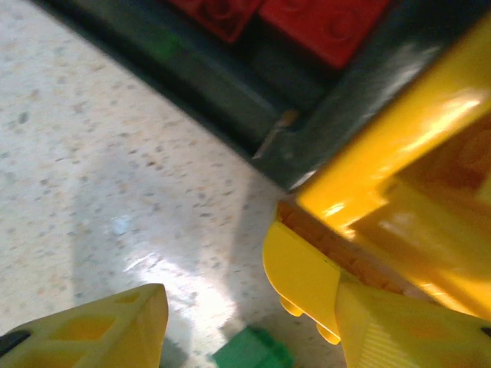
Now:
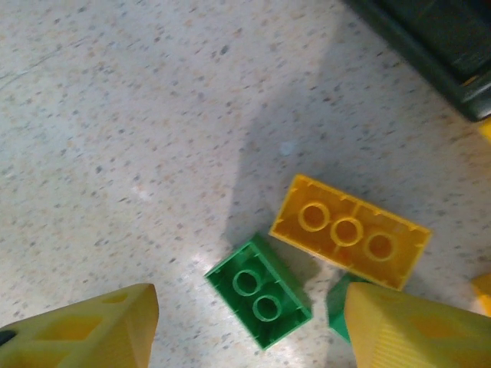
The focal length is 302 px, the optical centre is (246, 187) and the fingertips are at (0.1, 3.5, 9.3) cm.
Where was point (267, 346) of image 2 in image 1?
out of view
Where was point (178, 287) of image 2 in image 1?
out of view
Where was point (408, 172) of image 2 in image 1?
[256, 236]
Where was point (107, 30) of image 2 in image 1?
out of view
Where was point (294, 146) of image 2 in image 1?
[127, 222]
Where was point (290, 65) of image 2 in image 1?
[102, 127]
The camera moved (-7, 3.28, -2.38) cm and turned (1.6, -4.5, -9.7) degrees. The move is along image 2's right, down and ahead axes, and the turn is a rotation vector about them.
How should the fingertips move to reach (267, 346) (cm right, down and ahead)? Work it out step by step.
Same point in image 1: out of view, so can't triangulate
Depth ≈ 14.7 cm
Right of the camera = (x − centre x) × depth / focal length = (267 − 246) × 14.7 / 302 = 1.0 cm
Down from the camera = (y − centre y) × depth / focal length = (346 − 187) × 14.7 / 302 = 7.7 cm
Offset = (right, down, depth) − fingertips = (1.0, 7.7, 14.7) − (0.1, 3.5, 9.3) = (0.9, 4.2, 5.4) cm
Would closing now pinch that exact spot? no
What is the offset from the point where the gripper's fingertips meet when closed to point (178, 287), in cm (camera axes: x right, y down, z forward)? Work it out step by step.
Same point in image 1: out of view, so can't triangulate
Depth ≈ 18.2 cm
Right of the camera = (x − centre x) × depth / focal length = (178 − 246) × 18.2 / 302 = -4.1 cm
Down from the camera = (y − centre y) × depth / focal length = (287 − 187) × 18.2 / 302 = 6.0 cm
Offset = (right, down, depth) − fingertips = (-4.1, 6.0, 18.2) − (0.1, 3.5, 9.3) = (-4.2, 2.5, 8.9) cm
Would closing now pinch that exact spot? no
